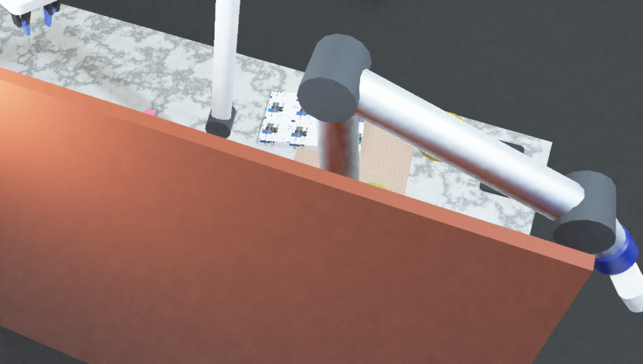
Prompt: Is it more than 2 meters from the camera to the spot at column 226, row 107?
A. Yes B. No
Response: B

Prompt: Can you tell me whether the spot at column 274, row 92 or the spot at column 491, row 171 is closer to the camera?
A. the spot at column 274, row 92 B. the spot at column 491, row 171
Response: B

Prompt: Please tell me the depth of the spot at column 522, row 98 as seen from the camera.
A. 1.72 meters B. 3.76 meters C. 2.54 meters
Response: C

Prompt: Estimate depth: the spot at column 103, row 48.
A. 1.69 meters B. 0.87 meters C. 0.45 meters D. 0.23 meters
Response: A

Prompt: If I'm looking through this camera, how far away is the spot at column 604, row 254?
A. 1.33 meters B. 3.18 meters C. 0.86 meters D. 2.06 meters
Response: C

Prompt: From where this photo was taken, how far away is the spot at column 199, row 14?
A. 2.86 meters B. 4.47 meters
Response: A

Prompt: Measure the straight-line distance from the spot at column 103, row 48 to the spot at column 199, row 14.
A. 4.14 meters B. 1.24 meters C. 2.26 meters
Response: B

